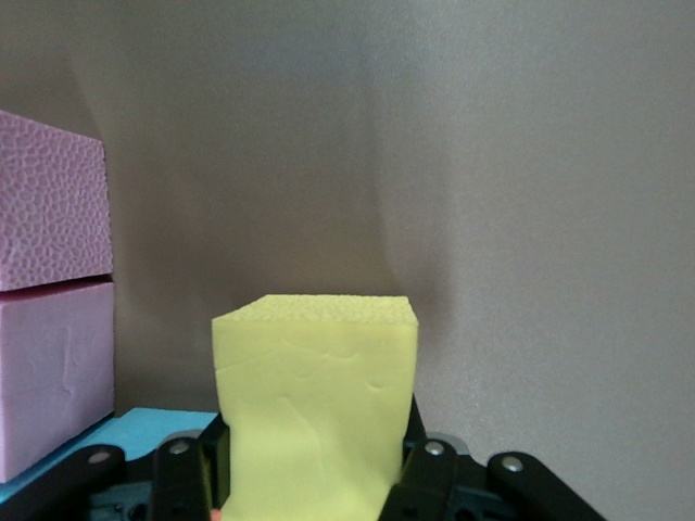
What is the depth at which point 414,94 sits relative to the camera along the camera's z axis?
0.174 m

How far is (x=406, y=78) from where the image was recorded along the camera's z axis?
0.571 feet

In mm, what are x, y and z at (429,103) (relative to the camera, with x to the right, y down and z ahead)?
(33, -67, 174)

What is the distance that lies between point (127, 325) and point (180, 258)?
4.2cm

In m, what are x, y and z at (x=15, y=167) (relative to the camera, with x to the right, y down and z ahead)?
(-0.116, -0.034, 0.145)

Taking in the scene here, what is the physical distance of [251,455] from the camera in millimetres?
122

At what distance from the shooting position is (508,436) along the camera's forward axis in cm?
18.4

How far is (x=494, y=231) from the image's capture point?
0.580ft

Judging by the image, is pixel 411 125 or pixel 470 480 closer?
pixel 470 480

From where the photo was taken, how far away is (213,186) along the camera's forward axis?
7.31 inches

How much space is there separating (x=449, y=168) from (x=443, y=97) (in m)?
0.029

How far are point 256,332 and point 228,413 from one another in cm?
2.6

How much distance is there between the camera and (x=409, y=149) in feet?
0.579

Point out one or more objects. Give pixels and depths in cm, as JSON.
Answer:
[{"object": "yellow block", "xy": [316, 401], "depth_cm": 11.9}, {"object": "light blue block", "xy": [141, 428], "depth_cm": 18.0}]

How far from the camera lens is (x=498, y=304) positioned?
17.9 cm

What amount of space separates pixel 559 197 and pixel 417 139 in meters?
0.063

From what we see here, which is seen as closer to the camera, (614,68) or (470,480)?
(470,480)
